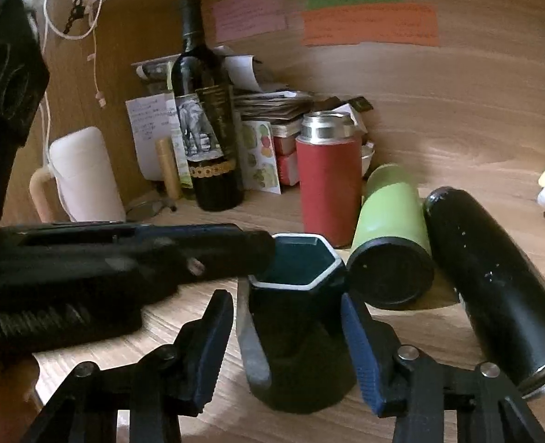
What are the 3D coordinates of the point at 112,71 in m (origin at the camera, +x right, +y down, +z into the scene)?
(-0.267, -0.248, 0.373)

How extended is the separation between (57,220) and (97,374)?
1.137 ft

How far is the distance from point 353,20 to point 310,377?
44.4 cm

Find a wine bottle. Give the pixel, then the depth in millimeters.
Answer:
(207, 120), 328 millimeters

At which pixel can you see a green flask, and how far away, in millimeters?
[392,235], 176 millimeters

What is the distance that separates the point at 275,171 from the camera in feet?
1.312

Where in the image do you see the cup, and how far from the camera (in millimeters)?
[300, 337], 116 millimeters

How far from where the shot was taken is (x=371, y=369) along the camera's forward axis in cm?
7.4

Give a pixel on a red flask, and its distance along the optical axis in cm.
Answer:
(327, 180), 24.9 cm

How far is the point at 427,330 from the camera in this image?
17.5 centimetres

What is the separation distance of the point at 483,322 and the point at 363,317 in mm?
105

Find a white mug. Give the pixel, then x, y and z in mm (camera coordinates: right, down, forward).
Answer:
[82,175], at (-241, -59, 301)

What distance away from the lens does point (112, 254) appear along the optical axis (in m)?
0.066

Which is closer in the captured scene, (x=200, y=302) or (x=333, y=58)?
(x=200, y=302)

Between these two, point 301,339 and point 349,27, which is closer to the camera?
point 301,339

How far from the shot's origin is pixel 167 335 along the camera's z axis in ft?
0.671

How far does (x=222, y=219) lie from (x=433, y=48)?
38.2 centimetres

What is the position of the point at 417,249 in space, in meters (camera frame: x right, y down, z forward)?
(0.094, 0.018, 0.169)

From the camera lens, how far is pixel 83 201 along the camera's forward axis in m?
0.309

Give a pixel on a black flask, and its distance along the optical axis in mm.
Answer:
(503, 286), 127 mm

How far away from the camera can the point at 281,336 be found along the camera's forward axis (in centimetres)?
11.8

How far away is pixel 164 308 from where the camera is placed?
23.2cm
